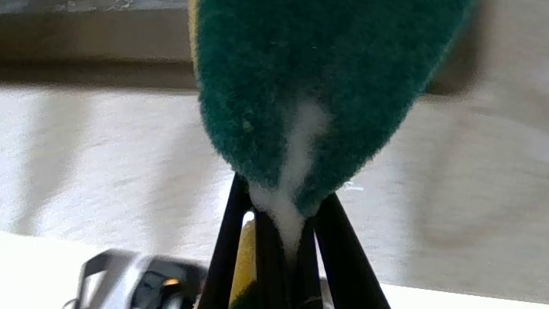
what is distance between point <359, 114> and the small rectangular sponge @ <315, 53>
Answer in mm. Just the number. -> 14
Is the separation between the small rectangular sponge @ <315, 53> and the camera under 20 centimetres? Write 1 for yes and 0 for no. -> 1
